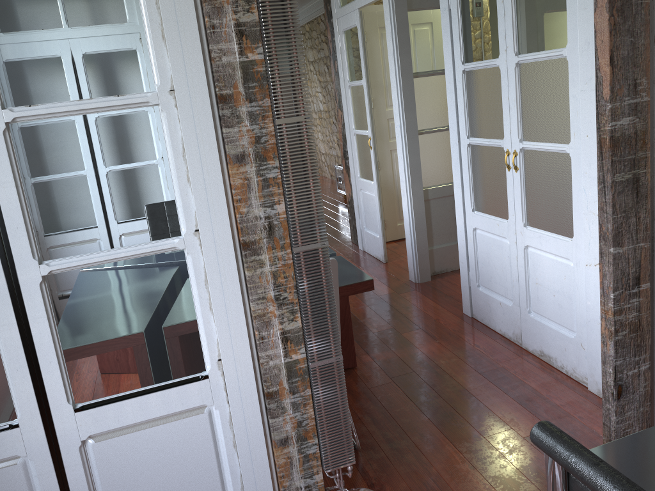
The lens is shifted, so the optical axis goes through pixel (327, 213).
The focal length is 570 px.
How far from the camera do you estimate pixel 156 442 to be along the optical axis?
1.79m

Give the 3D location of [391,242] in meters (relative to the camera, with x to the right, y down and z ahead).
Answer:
(0.64, 0.29, 5.71)

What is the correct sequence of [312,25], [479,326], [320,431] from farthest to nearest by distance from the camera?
[312,25]
[479,326]
[320,431]

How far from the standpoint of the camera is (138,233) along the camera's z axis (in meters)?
1.67

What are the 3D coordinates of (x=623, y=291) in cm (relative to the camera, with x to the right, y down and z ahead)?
(111, 29, 212)

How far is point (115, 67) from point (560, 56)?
193 centimetres

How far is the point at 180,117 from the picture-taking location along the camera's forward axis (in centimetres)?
163

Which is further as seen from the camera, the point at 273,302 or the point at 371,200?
the point at 371,200

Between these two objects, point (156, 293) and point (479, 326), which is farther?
point (479, 326)

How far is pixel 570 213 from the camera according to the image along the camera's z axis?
2.68 metres

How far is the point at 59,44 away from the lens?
1.53 meters

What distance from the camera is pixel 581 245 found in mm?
2619

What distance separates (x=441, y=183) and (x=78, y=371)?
10.9 ft

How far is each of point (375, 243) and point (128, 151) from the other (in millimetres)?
3744

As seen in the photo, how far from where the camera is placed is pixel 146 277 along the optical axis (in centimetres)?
170

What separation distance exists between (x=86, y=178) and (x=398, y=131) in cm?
298

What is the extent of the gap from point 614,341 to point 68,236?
1.95m

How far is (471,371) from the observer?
3044 mm

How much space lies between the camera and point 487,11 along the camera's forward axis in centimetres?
300

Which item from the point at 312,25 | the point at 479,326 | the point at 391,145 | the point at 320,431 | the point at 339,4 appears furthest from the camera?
the point at 312,25

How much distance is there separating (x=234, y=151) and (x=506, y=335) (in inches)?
91.9

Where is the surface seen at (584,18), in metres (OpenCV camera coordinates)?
(1.07, -0.81, 2.34)
